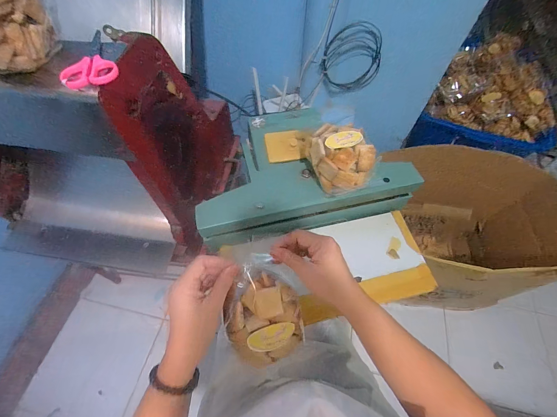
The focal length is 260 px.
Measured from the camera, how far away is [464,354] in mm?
1009

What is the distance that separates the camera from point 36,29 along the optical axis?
0.330 m

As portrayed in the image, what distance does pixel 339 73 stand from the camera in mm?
837

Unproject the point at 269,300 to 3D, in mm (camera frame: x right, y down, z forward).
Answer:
(-12, 120, 339)

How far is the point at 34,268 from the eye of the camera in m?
1.004

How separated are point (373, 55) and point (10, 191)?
44.11 inches

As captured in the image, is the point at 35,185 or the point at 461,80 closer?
the point at 35,185

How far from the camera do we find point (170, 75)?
493 millimetres

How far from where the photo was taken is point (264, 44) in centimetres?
85.0

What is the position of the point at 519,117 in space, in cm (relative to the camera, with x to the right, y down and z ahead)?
(101.5, -38.4, 109.5)

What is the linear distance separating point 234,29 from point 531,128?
50.03 inches

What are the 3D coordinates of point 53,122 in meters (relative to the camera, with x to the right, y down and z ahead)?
(-0.638, -0.244, 0.738)

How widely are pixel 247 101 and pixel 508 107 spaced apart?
1062 mm

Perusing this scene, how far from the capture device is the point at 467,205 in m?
1.087

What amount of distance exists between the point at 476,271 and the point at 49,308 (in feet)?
5.427

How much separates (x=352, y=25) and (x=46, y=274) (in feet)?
4.702

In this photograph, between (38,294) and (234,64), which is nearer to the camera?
(234,64)

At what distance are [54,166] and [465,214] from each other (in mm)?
1516

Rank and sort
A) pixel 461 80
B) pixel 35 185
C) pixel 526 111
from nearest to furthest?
pixel 35 185, pixel 526 111, pixel 461 80

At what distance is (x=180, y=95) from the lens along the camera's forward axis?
0.543 meters

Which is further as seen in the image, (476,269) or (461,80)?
(461,80)

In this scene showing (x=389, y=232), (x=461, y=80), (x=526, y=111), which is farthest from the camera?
(x=461, y=80)

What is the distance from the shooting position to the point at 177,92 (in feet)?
1.742
